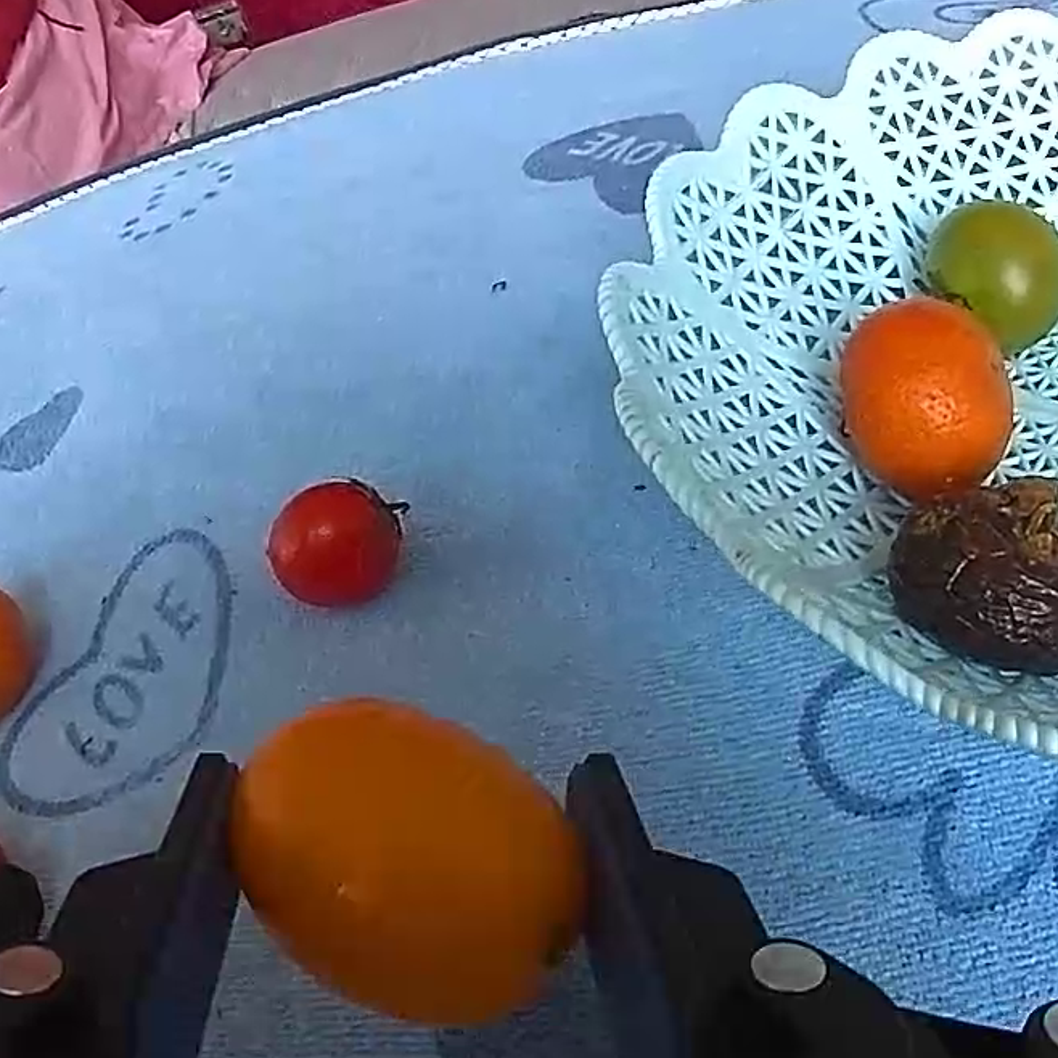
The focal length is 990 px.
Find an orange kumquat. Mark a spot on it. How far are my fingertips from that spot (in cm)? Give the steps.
Where the fingertips would meet: pixel (404, 810), depth ≈ 12.9 cm
Orange kumquat: pixel (405, 859), depth ≈ 10.0 cm
Forward = object depth − fingertip depth = 10.0 − 12.9 = -2.9 cm
Right of the fingertips ≈ 0.0 cm
Down from the fingertips ≈ -0.3 cm
Total distance = √(forward² + right² + down²) = √((-2.9)² + 0.0² + (-0.3)²) = 2.9 cm
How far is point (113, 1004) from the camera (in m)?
0.08
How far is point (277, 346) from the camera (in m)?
0.30
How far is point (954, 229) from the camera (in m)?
0.18
